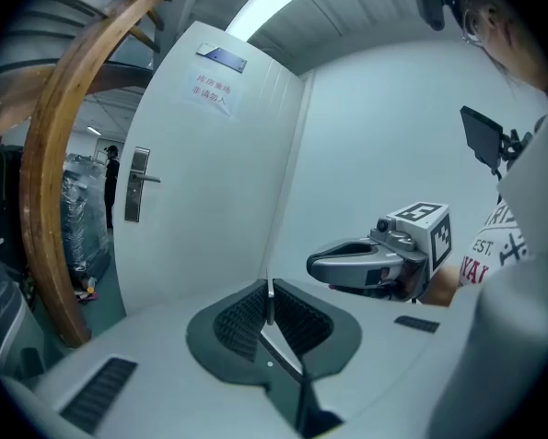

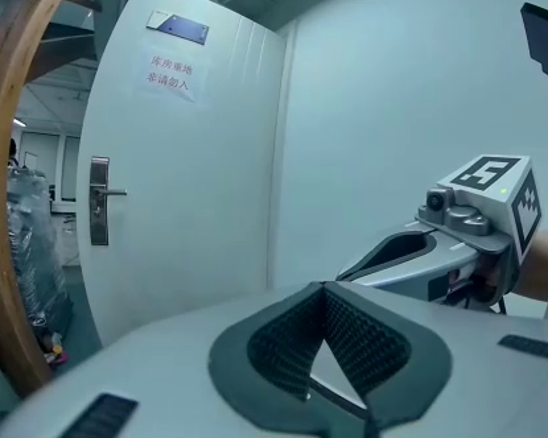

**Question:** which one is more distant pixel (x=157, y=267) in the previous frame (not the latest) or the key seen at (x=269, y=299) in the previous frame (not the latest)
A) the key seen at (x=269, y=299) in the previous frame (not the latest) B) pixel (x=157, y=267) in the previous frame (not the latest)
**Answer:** B

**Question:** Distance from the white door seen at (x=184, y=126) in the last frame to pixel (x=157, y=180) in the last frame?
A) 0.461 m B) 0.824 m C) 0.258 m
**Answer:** C

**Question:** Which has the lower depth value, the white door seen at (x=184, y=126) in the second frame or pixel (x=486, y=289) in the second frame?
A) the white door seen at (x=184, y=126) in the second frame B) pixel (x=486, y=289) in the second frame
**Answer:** B

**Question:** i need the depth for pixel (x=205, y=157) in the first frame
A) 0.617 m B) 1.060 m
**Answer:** A

